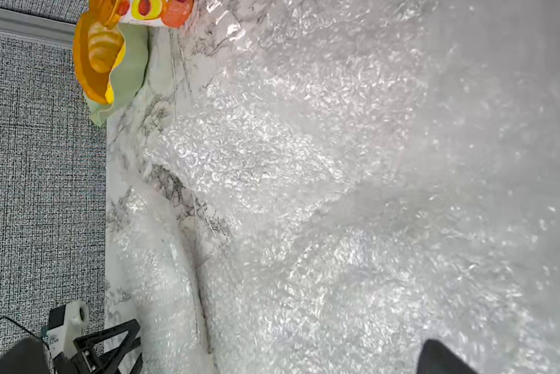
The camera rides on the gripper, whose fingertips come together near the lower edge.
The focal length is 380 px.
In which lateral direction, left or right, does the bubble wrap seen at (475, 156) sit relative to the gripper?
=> Right.
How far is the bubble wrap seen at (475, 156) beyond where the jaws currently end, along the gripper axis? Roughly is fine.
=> About 5 inches.
